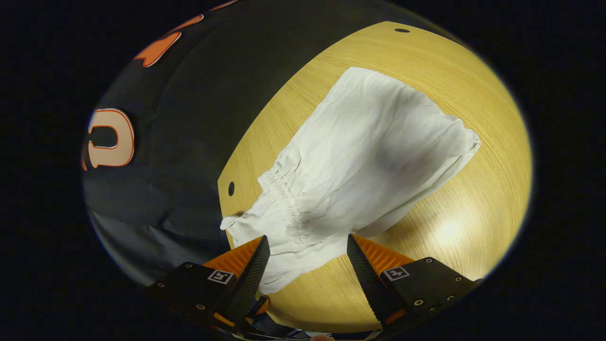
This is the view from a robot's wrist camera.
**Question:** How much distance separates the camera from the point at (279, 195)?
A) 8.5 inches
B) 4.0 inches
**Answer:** A

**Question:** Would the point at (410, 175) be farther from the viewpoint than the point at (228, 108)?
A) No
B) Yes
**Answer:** A

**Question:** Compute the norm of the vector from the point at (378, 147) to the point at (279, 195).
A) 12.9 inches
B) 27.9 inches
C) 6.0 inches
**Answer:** C

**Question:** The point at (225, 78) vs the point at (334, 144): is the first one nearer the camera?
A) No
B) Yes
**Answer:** A

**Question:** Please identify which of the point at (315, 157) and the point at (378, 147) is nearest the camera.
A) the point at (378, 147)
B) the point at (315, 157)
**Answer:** A

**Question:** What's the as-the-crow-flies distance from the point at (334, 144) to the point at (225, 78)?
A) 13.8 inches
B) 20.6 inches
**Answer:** A

